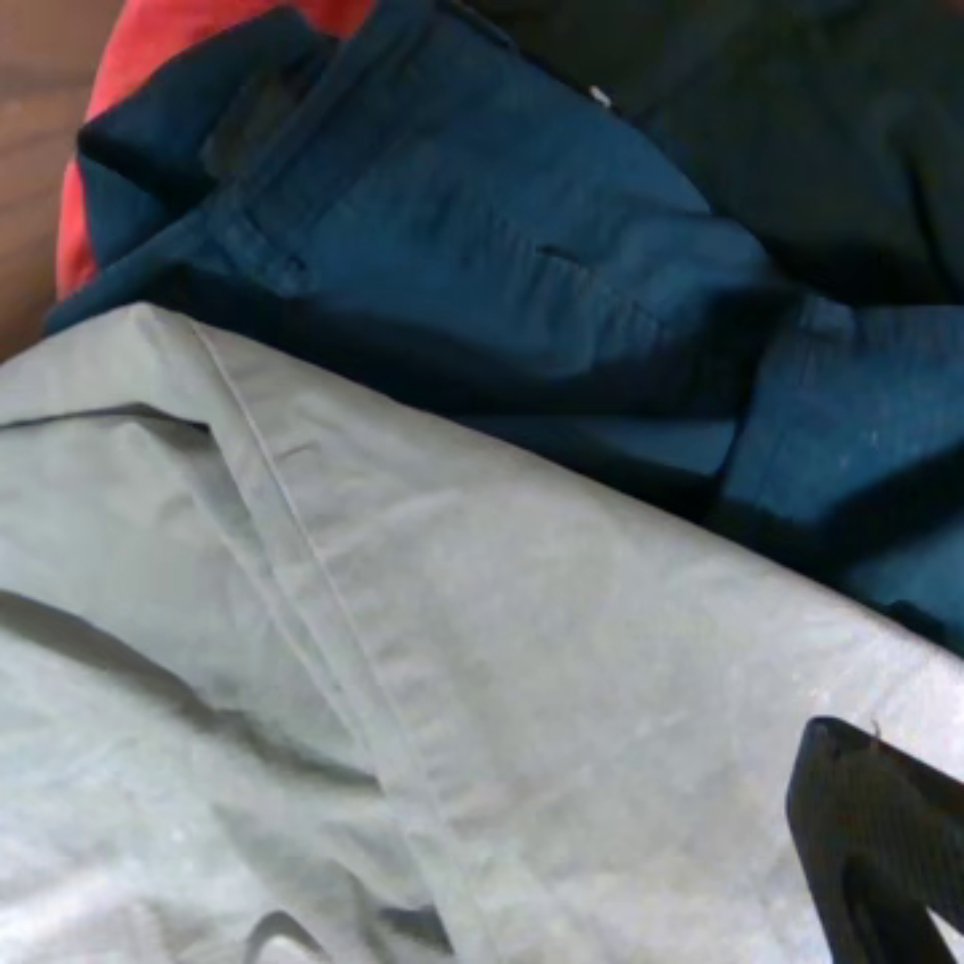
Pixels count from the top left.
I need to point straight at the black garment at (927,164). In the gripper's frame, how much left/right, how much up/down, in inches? 8.3 to the right and 1.8 up
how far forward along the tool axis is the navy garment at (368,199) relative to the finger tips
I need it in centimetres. 20.5
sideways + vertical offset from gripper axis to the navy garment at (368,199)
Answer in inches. 0.1 to the right and 1.5 up
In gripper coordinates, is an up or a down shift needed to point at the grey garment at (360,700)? down
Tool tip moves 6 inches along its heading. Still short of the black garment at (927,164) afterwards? yes
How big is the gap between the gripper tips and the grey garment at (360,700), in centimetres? 12.9
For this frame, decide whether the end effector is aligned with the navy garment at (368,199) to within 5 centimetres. yes
